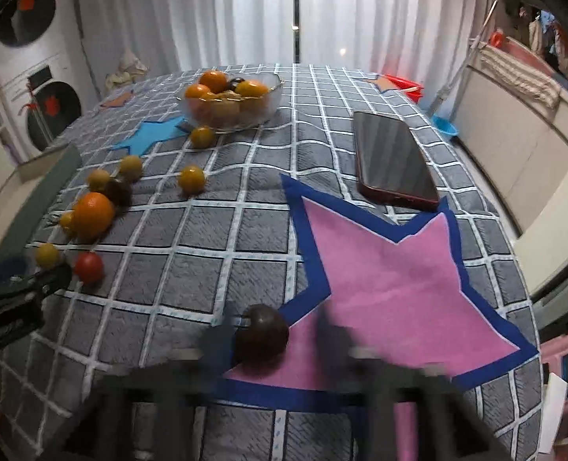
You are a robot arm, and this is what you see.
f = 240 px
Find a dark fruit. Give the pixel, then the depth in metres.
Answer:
262,339, 0.099 m
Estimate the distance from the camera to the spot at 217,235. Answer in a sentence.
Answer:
I'd estimate 0.159 m.
